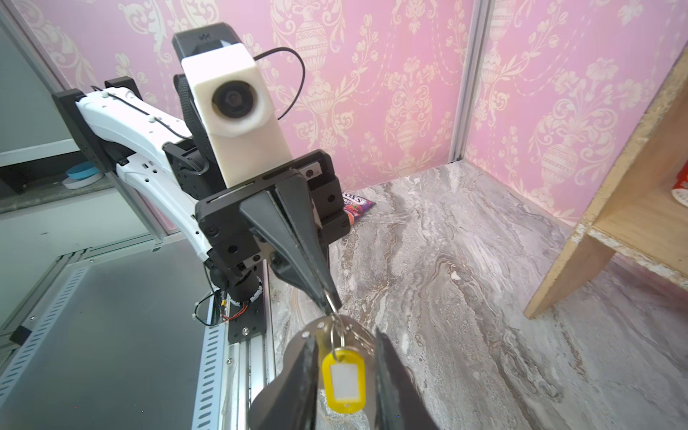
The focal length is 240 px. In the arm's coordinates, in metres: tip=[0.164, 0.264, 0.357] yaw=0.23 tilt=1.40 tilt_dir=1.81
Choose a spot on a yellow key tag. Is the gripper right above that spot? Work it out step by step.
Yellow key tag: pixel (345, 372)
Spot straight below the gripper: (345, 359)
Gap right in the picture ≈ -0.001 m
Gap up in the picture ≈ -0.003 m
Picture right, in the arm's axes = (cos(yaw), sin(yaw)) = (cos(0.23), sin(0.23)) = (0.974, 0.228)
Picture up, in the arm's axes = (-sin(yaw), cos(yaw)) = (-0.228, 0.974)
Move = gap right × picture right + gap up × picture up = -0.001 × (0.974, 0.228) + (-0.003) × (-0.228, 0.974) = (0.000, -0.003) m
Target = tip + move = (0.164, 0.264) + (0.000, -0.003) = (0.164, 0.261) m
Distance to move = √(0.000² + (-0.003)²) = 0.003 m
Lined up (within 0.02 m)? 0.003 < 0.02, so yes
